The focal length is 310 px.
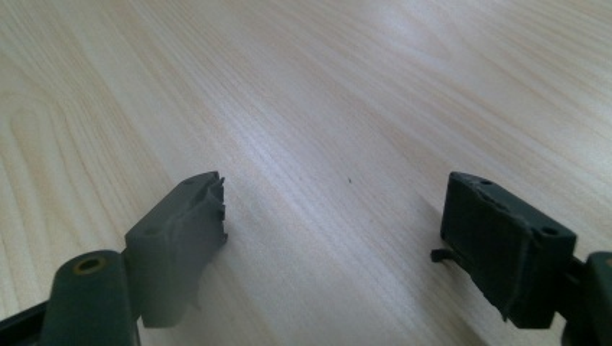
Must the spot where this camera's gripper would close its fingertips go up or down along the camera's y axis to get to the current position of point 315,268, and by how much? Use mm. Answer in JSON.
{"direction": "down", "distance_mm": 24}

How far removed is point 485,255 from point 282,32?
134 mm

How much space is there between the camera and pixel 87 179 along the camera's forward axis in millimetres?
115

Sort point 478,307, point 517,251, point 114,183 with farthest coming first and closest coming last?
point 114,183
point 478,307
point 517,251

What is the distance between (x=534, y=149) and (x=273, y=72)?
11.2 centimetres

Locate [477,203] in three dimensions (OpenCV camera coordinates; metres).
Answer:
(0.040, 0.007, 0.073)

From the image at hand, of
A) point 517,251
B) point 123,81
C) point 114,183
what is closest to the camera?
point 517,251

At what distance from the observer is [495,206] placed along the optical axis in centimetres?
6.7

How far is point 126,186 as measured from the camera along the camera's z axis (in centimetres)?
11.3

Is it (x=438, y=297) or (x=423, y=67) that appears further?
(x=423, y=67)

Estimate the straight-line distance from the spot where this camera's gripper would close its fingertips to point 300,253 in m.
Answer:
0.025

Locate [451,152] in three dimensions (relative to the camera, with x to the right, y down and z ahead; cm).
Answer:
(5.6, -0.8, 12.1)

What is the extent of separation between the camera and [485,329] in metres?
0.090

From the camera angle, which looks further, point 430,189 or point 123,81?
point 123,81

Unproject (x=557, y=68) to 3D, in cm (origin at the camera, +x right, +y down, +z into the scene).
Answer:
(11.6, -4.8, 14.3)

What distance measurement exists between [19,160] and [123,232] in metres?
0.056

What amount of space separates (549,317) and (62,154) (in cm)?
15.7

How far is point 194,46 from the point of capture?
0.495 feet

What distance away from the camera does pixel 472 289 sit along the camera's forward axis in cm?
9.6

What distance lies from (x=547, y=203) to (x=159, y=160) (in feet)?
0.466

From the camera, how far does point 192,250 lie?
7.0 cm

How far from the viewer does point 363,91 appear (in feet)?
0.446

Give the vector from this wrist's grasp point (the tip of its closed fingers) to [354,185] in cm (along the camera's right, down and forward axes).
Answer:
(0.9, -0.2, 0.1)

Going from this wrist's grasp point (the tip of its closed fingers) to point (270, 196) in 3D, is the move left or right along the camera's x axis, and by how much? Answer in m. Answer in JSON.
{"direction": "left", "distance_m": 0.021}

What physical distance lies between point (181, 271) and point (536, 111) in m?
0.147

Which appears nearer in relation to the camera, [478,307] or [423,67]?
[478,307]

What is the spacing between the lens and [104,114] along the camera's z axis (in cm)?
13.0
